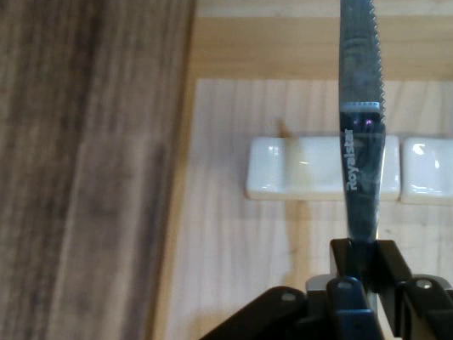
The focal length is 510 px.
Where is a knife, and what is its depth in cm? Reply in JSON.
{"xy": [361, 86], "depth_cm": 17.1}
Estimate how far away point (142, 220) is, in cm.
26.5
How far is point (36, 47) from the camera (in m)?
0.299
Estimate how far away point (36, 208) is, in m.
0.275
